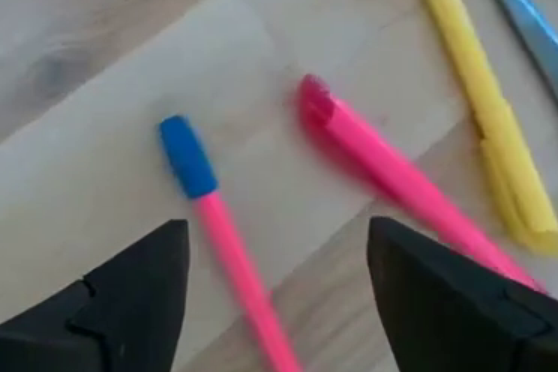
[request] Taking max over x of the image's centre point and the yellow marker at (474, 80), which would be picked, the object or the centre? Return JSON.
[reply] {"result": "the object"}
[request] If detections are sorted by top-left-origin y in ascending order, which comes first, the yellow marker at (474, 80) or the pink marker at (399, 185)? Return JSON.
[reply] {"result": "the yellow marker"}
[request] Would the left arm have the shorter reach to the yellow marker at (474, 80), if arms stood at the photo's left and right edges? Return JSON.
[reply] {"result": "no"}
